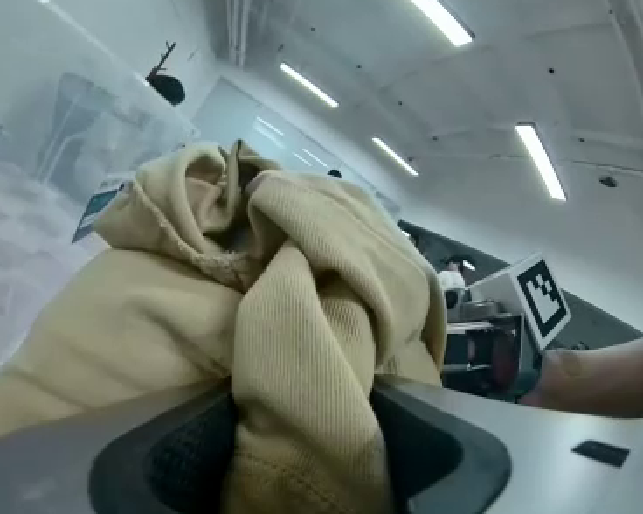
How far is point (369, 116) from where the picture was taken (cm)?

544.3 centimetres

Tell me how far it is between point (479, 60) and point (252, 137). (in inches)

158.1 inches

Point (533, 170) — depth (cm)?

354.4 centimetres

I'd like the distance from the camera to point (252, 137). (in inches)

189.5 inches

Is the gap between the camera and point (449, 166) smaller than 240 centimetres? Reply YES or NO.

NO

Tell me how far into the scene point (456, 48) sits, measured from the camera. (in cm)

250.2 centimetres

